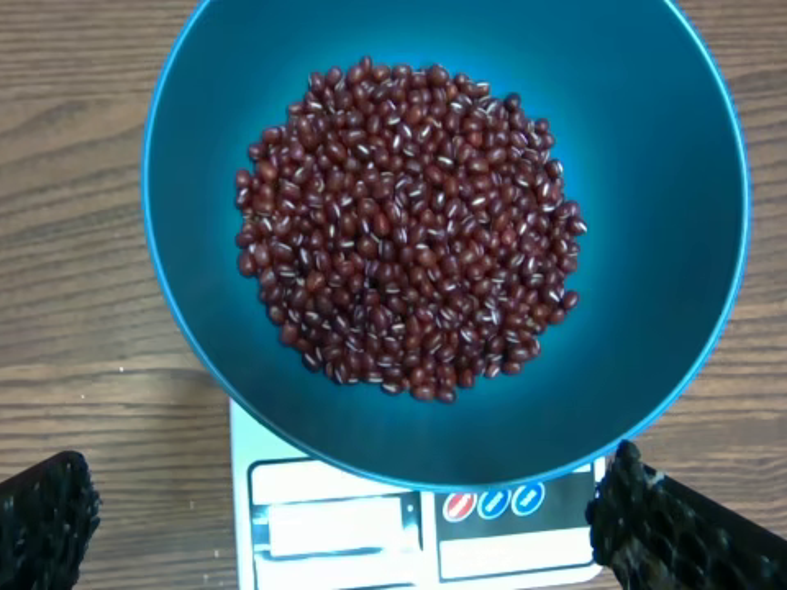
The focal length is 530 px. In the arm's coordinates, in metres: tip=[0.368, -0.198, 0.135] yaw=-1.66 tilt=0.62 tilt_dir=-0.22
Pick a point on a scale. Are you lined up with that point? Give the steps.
Scale: at (338, 531)
Spot straight below the gripper: (336, 453)
Error right in the image ≈ 0.008 m
Error up in the image ≈ -0.042 m
Image right, in the arm's axes = (cos(yaw), sin(yaw)) = (cos(-1.66), sin(-1.66)) = (-0.089, -0.996)
Image up, in the arm's axes = (-sin(yaw), cos(yaw)) = (0.996, -0.089)
Move = error right × image right + error up × image up = 0.008 × (-0.089, -0.996) + (-0.042) × (0.996, -0.089) = (-0.043, -0.004) m
New position = tip + move = (0.368, -0.198) + (-0.043, -0.004) = (0.325, -0.202) m
Length of the move = √((-0.043)² + (-0.004)²) = 0.043 m
Lined up (within 0.02 m)? 0.043 ≥ 0.02, so no
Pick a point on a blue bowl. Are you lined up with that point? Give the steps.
Blue bowl: at (607, 64)
Spot straight below the gripper: (336, 453)
Error right in the image ≈ 0.091 m
Error up in the image ≈ 0.125 m
Image right, in the arm's axes = (cos(yaw), sin(yaw)) = (cos(-1.66), sin(-1.66)) = (-0.089, -0.996)
Image up, in the arm's axes = (-sin(yaw), cos(yaw)) = (0.996, -0.089)
Move = error right × image right + error up × image up = 0.091 × (-0.089, -0.996) + 0.125 × (0.996, -0.089) = (0.116, -0.102) m
New position = tip + move = (0.368, -0.198) + (0.116, -0.102) = (0.484, -0.300) m
Length of the move = √(0.116² + (-0.102)²) = 0.154 m
Lined up (within 0.02 m)? 0.154 ≥ 0.02, so no
